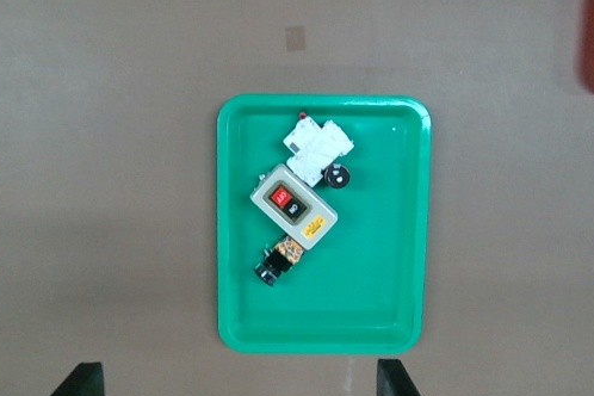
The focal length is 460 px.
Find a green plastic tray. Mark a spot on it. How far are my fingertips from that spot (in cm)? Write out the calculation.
Where the fingertips would meet: at (243, 369), depth ≈ 16.4 cm
Green plastic tray: at (352, 297), depth ≈ 61.7 cm
Forward = object depth - fingertip depth = 61.7 - 16.4 = 45.3 cm
Right of the fingertips ≈ 11.8 cm
Down from the fingertips ≈ 7.5 cm
Straight-line distance = sqrt(forward^2 + right^2 + down^2) = sqrt(45.3^2 + 11.8^2 + 7.5^2) = 47.4 cm
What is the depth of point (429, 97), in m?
0.588
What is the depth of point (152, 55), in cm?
58.0
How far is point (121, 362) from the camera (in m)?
0.629
